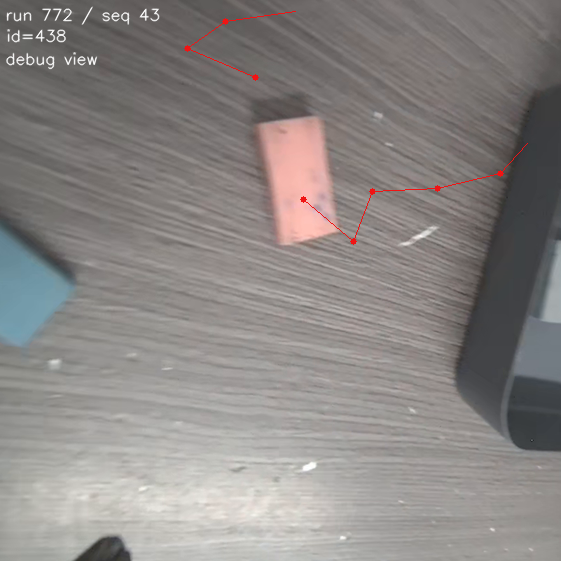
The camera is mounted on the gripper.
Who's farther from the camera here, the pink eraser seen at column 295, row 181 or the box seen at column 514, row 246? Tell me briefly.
The box is the more distant one.
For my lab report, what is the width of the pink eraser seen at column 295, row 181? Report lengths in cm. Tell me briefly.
roughly 2.5 centimeters
